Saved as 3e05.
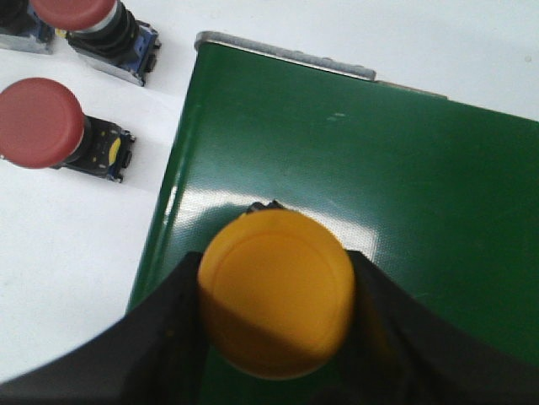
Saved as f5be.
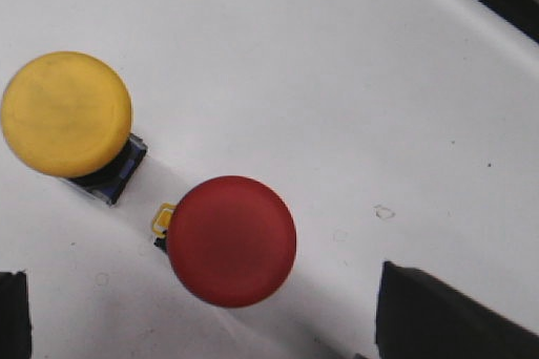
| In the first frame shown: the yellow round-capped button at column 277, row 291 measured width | 3.8 centimetres |
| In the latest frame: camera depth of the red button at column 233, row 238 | 15.0 centimetres |
